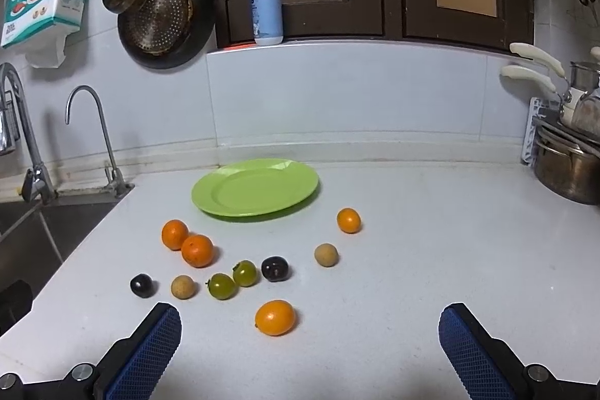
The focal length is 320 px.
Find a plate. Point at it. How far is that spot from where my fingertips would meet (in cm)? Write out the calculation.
Where the fingertips would meet: at (311, 298), depth ~ 12.9 cm
Plate: at (255, 187), depth ~ 55.0 cm
Ahead = object depth - fingertip depth = 55.0 - 12.9 = 42.1 cm
Right of the fingertips ~ -9.5 cm
Down from the fingertips ~ -7.8 cm
Straight-line distance = sqrt(ahead**2 + right**2 + down**2) = sqrt(42.1**2 + (-9.5)**2 + (-7.8)**2) = 43.9 cm
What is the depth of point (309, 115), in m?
0.619
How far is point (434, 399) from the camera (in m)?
0.210
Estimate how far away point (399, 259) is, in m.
0.371
